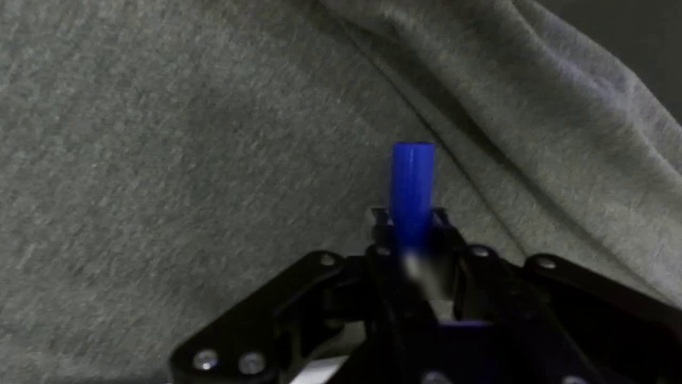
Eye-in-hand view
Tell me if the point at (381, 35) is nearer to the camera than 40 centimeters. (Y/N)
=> Y
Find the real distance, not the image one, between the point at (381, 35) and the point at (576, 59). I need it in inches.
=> 3.8 inches
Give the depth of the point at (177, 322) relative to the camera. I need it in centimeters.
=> 17.3 centimeters
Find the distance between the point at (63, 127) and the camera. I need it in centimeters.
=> 14.6 centimeters
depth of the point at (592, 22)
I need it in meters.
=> 0.203 meters
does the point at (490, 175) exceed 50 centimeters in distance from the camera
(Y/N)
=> N
